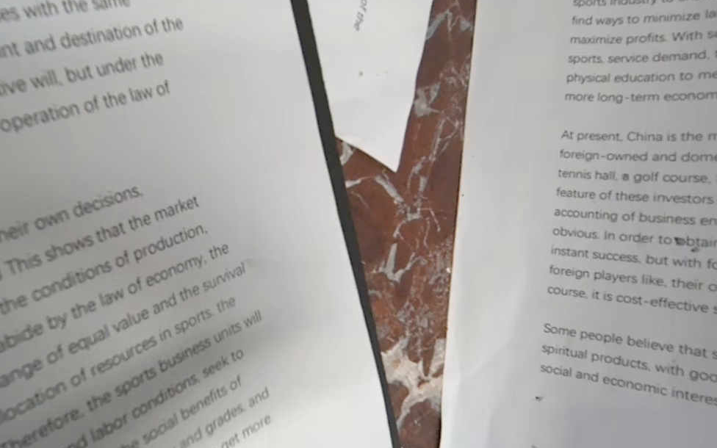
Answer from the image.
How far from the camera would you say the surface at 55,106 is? The surface at 55,106 has a depth from the camera of 9 cm.
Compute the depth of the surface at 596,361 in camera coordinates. From the look of it, the surface at 596,361 is 19 cm from the camera.
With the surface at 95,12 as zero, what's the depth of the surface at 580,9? Seen from the camera, the surface at 580,9 lies further off than the surface at 95,12 by about 11 cm.
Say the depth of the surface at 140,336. In this image, the depth of the surface at 140,336 is roughly 10 cm.
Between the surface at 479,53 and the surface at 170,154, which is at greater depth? Checking the surface at 479,53 against the surface at 170,154, the farther from the camera turns out to be the surface at 479,53.
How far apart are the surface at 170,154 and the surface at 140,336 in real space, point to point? The surface at 170,154 and the surface at 140,336 sit about 4 cm from each other.
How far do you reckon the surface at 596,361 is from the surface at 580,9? The surface at 580,9 lies at a distance from the surface at 596,361 of about 12 cm.
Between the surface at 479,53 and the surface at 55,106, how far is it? The direct distance between the surface at 55,106 and the surface at 479,53 works out to 16 cm.
